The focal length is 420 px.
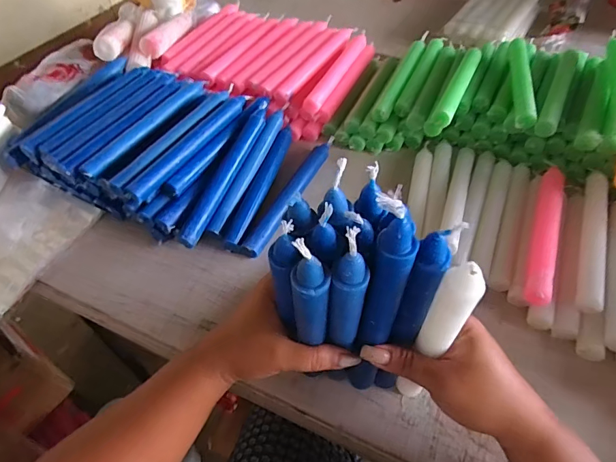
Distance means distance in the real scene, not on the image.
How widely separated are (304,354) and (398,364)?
6.7 cm

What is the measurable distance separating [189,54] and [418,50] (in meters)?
0.359

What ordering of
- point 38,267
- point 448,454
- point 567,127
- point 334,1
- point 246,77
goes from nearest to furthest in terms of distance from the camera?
point 448,454 < point 38,267 < point 567,127 < point 246,77 < point 334,1

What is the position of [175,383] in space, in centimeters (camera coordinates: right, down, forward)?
(-10.2, 11.8, 32.6)

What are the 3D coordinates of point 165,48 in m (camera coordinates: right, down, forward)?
(-0.221, -0.285, 0.657)

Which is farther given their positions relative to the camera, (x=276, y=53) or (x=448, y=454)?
(x=276, y=53)

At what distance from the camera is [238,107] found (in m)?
0.553

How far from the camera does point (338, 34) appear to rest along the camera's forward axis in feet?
2.269

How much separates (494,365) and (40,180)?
578mm

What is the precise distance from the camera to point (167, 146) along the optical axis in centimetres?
49.5

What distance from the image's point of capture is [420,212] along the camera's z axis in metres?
0.497

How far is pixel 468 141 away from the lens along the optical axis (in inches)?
22.68

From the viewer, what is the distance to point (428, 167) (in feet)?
1.787

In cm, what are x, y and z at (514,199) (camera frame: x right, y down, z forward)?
(24.8, -3.8, 50.7)

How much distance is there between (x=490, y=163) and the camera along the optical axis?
1.800 ft

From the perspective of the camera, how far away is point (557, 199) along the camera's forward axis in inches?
18.55

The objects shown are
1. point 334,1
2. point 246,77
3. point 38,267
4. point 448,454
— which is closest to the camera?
point 448,454

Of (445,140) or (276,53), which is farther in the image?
(276,53)

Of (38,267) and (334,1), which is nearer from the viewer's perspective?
(38,267)

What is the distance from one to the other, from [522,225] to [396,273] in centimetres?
30.7

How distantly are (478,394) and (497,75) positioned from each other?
19.60 inches

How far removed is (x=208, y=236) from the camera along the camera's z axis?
490 mm

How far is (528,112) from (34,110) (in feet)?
2.105
